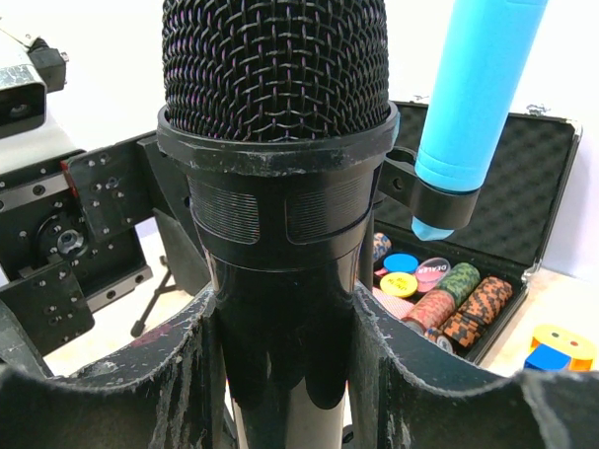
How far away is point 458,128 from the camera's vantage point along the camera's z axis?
0.176 metres

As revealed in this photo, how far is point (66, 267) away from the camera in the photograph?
23.1 cm

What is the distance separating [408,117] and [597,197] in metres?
0.291

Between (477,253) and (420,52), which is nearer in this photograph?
(477,253)

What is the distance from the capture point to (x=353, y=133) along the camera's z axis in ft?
0.277

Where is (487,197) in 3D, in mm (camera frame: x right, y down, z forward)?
(271, -38, 611)

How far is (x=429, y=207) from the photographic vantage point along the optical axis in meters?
0.200

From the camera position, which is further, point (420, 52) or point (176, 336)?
point (420, 52)

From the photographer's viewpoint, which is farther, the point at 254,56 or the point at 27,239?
the point at 27,239

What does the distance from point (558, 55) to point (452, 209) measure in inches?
19.54

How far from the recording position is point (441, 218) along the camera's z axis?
0.653 ft

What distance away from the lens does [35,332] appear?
229 millimetres

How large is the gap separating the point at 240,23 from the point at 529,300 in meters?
0.612

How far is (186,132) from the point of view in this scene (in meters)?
0.085

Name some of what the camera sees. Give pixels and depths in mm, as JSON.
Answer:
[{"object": "black microphone", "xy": [277, 187], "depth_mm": 85}]

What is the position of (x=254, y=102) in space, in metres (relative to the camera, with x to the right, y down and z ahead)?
(-0.008, -0.023, 0.079)

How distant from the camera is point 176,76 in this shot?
0.276ft

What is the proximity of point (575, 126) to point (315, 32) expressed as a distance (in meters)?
0.581
